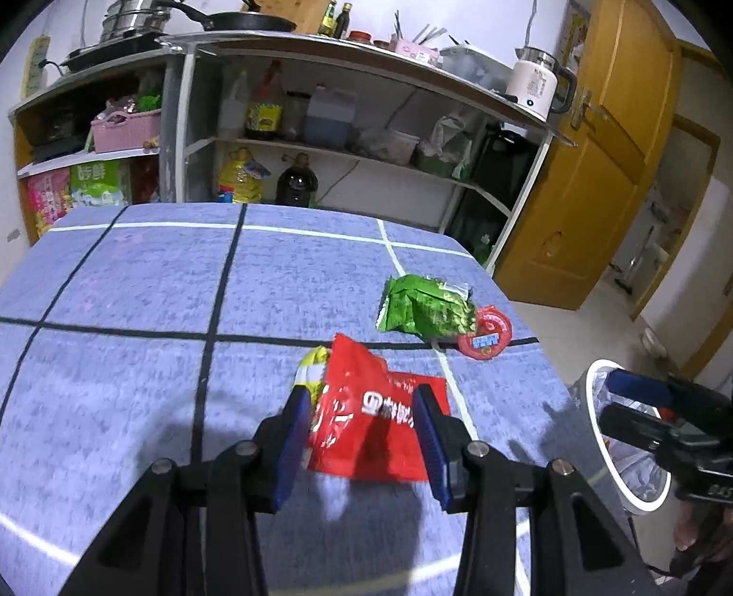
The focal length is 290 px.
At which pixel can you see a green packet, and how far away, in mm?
(427, 308), 217 mm

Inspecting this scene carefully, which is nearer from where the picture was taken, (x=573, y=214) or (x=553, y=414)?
(x=553, y=414)

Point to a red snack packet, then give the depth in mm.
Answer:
[369,413], 138 mm

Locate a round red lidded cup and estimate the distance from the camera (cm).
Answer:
[484, 332], 21.8 cm

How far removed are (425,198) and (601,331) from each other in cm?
130.6

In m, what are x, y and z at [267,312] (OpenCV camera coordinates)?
(-0.072, 0.010, 0.206)

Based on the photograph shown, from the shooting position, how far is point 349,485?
0.419 feet

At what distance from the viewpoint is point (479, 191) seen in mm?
1026

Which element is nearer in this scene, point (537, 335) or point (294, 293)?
point (294, 293)

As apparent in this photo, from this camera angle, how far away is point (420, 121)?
3.341 feet

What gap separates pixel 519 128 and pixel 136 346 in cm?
145.5

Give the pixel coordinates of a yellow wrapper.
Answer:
(312, 365)

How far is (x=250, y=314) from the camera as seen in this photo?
0.657 ft

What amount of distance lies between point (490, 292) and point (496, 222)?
804mm

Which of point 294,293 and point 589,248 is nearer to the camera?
point 294,293

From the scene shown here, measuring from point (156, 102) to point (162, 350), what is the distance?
0.717 m

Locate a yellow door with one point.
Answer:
[603, 155]

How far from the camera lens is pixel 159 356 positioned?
14.9 cm

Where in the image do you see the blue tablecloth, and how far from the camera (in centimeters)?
(126,298), 17.1 centimeters

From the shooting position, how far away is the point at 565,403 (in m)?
0.212

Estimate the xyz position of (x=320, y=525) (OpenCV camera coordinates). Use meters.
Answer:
(-0.022, 0.107, 0.107)

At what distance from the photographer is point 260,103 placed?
748 mm

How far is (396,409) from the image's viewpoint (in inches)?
5.79
